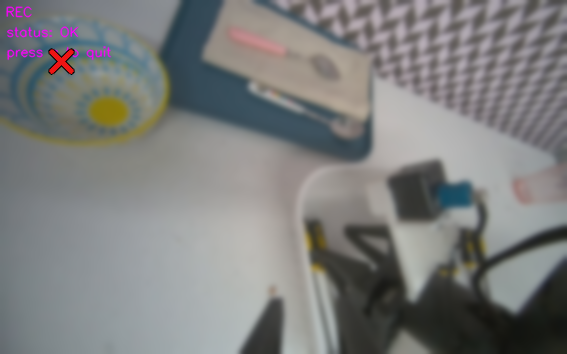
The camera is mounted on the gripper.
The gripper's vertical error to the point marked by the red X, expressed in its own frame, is 104 mm up.
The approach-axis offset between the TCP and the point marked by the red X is 184 mm.
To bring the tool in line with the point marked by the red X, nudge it left.
